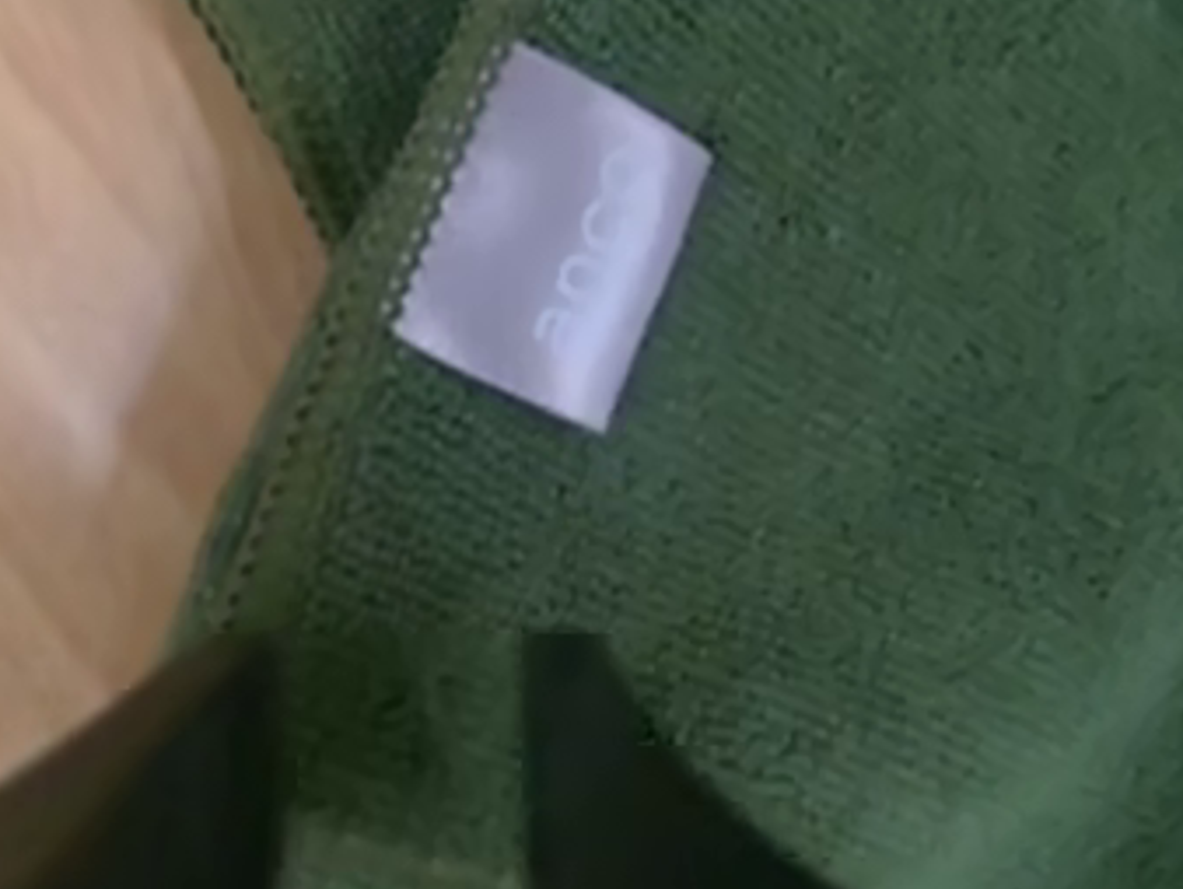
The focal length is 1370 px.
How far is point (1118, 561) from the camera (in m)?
0.182
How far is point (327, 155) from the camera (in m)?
0.147
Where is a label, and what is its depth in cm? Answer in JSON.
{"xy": [547, 239], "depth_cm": 13.6}
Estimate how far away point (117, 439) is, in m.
0.149
